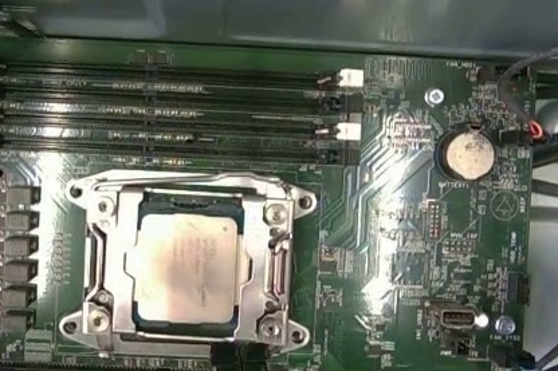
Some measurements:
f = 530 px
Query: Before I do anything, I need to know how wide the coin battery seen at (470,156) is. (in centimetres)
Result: 2.4 centimetres
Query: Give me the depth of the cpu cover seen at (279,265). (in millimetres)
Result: 214 millimetres
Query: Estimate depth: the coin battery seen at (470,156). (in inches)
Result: 8.5 inches
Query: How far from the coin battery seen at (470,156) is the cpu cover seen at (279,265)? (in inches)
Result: 3.5 inches
